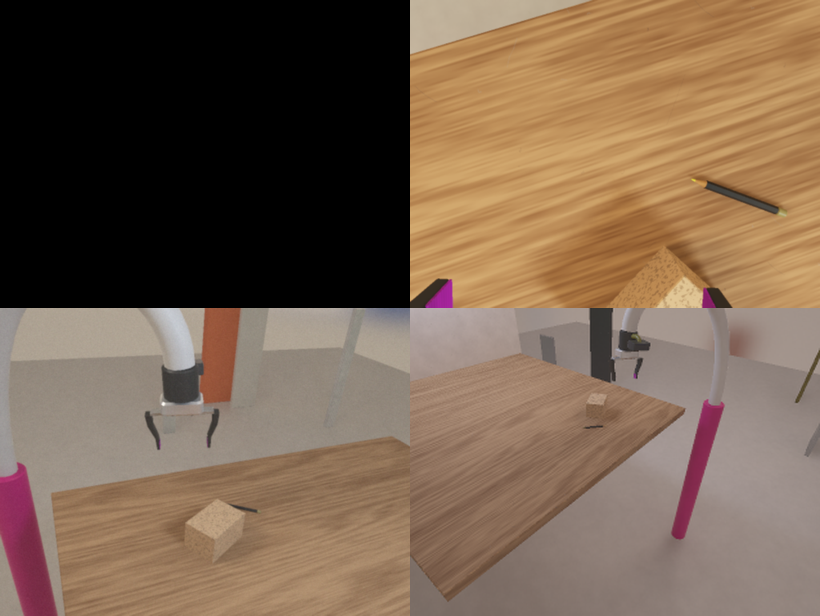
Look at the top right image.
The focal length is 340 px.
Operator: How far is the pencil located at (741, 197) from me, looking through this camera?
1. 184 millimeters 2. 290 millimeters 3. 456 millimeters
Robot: 2
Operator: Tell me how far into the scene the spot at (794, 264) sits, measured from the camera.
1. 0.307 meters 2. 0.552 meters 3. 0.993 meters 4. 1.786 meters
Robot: 1
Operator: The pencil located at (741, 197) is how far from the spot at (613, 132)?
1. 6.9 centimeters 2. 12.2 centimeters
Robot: 2
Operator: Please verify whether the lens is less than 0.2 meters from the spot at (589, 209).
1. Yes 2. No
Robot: 2
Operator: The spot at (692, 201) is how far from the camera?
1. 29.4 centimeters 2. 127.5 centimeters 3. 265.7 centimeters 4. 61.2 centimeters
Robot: 1
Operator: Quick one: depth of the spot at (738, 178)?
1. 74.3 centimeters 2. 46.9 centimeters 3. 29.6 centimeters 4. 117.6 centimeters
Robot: 3
